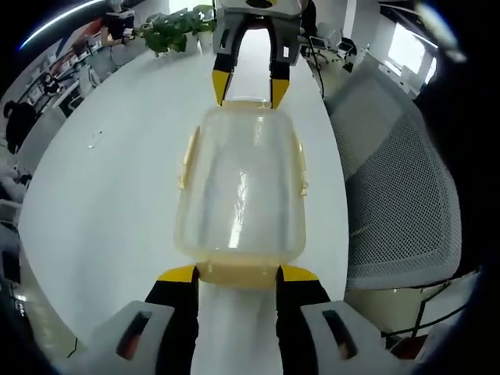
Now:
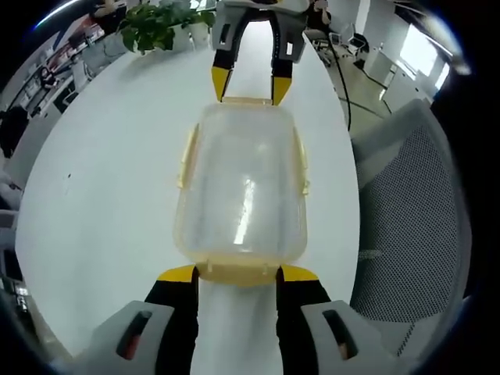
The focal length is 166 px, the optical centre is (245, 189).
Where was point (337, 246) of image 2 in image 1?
[319, 149]
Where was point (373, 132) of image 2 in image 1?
[337, 91]
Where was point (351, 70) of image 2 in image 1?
[339, 73]
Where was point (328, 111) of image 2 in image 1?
[305, 86]
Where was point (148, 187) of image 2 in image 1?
[180, 124]
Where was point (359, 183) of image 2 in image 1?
[333, 127]
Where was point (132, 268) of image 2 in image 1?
[162, 173]
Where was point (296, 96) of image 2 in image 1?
hidden
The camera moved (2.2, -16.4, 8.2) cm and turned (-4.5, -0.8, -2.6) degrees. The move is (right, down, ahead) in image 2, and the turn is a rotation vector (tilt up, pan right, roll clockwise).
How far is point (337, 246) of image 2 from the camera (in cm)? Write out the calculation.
Same point in image 1: (319, 149)
Lens distortion: too large to triangulate
Depth ≈ 18.6 cm
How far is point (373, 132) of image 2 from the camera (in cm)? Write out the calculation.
Same point in image 1: (337, 91)
Lens distortion: too large to triangulate
Depth ≈ 21.7 cm
